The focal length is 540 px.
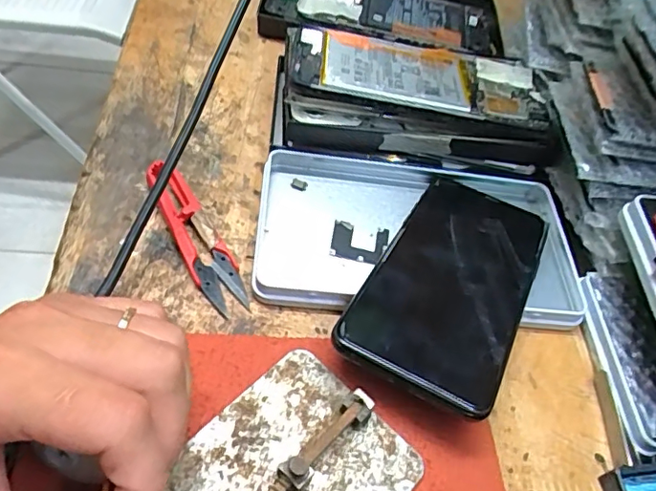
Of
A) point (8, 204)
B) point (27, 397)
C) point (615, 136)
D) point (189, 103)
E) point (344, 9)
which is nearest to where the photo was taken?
point (27, 397)

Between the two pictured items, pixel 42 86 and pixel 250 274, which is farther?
pixel 42 86

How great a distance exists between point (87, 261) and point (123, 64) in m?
0.164

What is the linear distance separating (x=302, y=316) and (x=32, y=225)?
0.981 m

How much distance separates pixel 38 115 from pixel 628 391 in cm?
95.7

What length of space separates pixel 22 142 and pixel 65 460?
1213 millimetres

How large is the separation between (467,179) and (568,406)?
0.145 metres

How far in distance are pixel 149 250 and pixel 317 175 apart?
113 millimetres

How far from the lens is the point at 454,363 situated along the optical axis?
0.241 m

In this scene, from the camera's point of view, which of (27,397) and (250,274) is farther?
(250,274)

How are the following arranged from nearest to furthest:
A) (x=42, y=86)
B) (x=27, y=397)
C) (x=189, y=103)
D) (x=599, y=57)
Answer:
(x=27, y=397) → (x=599, y=57) → (x=189, y=103) → (x=42, y=86)

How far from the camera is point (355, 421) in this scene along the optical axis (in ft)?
0.783

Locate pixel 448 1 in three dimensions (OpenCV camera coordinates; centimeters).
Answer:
(9.8, -19.9, 44.0)

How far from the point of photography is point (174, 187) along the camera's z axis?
0.309m

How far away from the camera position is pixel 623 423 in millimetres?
257

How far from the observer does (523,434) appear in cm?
25.9

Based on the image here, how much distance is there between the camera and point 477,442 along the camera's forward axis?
9.73 inches

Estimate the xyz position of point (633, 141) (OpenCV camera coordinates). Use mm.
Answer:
(155, -53, 275)

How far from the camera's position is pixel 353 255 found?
1.007 ft

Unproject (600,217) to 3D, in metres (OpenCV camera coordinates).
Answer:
(0.151, -0.016, 0.300)

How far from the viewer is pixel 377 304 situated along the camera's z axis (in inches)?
10.38

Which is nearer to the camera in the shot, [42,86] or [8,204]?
[8,204]

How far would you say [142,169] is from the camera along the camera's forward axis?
0.321 meters
